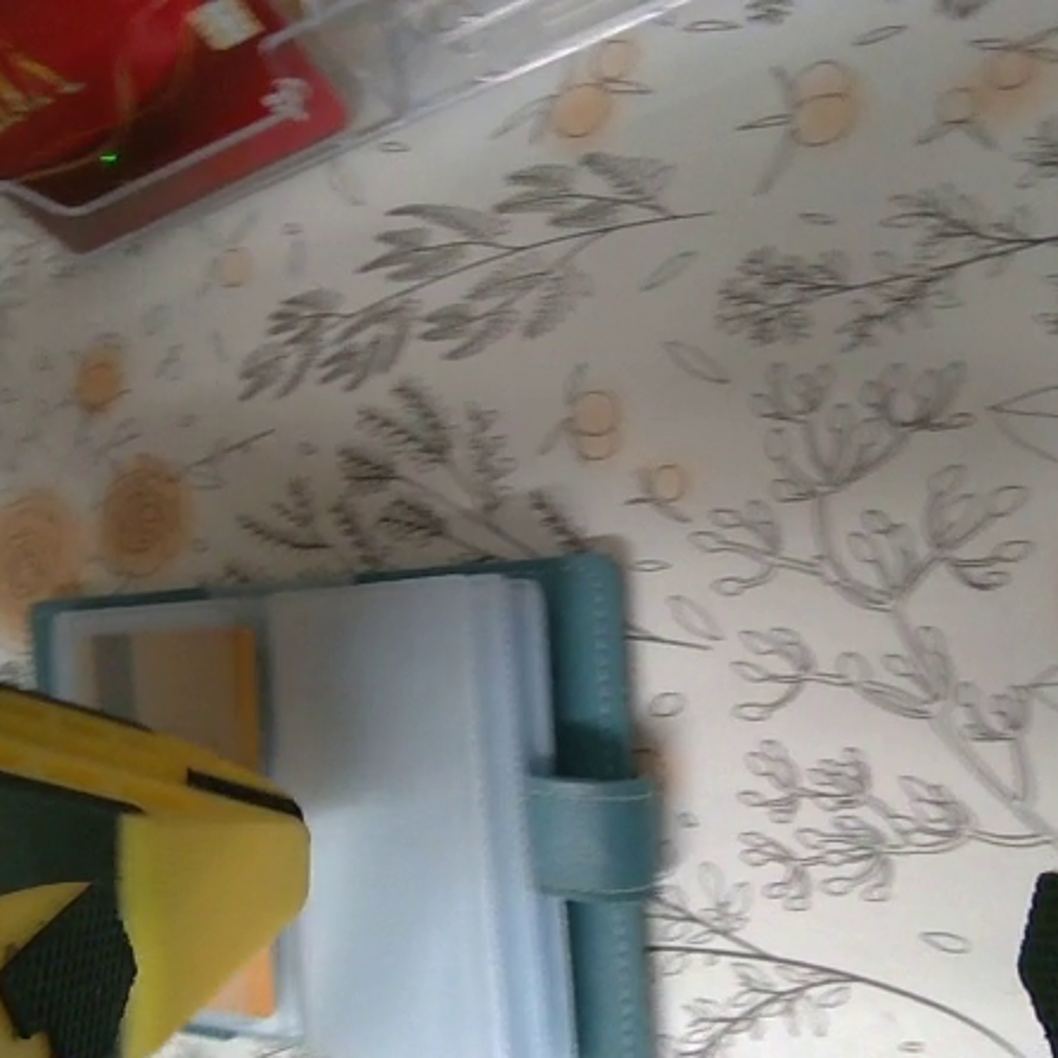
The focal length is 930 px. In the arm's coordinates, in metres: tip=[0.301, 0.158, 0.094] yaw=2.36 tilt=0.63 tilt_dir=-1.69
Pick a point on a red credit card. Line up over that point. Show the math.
Red credit card: pixel (110, 96)
Spot straight below the gripper: (755, 780)
Gap right in the image ≈ -0.123 m
Gap up in the image ≈ 0.140 m
Image right, in the arm's axes = (cos(yaw), sin(yaw)) = (cos(2.36), sin(2.36)) = (-0.710, 0.704)
Image up, in the arm's axes = (-sin(yaw), cos(yaw)) = (-0.704, -0.710)
Move = gap right × image right + gap up × image up = -0.123 × (-0.710, 0.704) + 0.140 × (-0.704, -0.710) = (-0.011, -0.186) m
Target = tip + move = (0.301, 0.158) + (-0.011, -0.186) = (0.290, -0.028) m
Distance to move = √((-0.011)² + (-0.186)²) = 0.186 m
Lined up before moving (within 0.02 m)? 0.186 ≥ 0.02, so no
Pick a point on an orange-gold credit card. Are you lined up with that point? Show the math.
Orange-gold credit card: pixel (193, 689)
Spot straight below the gripper: (755, 780)
Gap right in the image ≈ -0.123 m
Gap up in the image ≈ 0.015 m
Image right, in the arm's axes = (cos(yaw), sin(yaw)) = (cos(2.36), sin(2.36)) = (-0.710, 0.704)
Image up, in the arm's axes = (-sin(yaw), cos(yaw)) = (-0.704, -0.710)
Move = gap right × image right + gap up × image up = -0.123 × (-0.710, 0.704) + 0.015 × (-0.704, -0.710) = (0.077, -0.097) m
Target = tip + move = (0.301, 0.158) + (0.077, -0.097) = (0.378, 0.061) m
Distance to move = √(0.077² + (-0.097)²) = 0.124 m
Lined up (within 0.02 m)? 0.124 ≥ 0.02, so no
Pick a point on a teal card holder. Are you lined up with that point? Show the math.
Teal card holder: pixel (601, 712)
Spot straight below the gripper: (755, 780)
Gap right in the image ≈ -0.028 m
Gap up in the image ≈ 0.012 m
Image right, in the arm's axes = (cos(yaw), sin(yaw)) = (cos(2.36), sin(2.36)) = (-0.710, 0.704)
Image up, in the arm's axes = (-sin(yaw), cos(yaw)) = (-0.704, -0.710)
Move = gap right × image right + gap up × image up = -0.028 × (-0.710, 0.704) + 0.012 × (-0.704, -0.710) = (0.011, -0.028) m
Target = tip + move = (0.301, 0.158) + (0.011, -0.028) = (0.312, 0.130) m
Distance to move = √(0.011² + (-0.028)²) = 0.030 m
Lined up (within 0.02 m)? 0.030 ≥ 0.02, so no
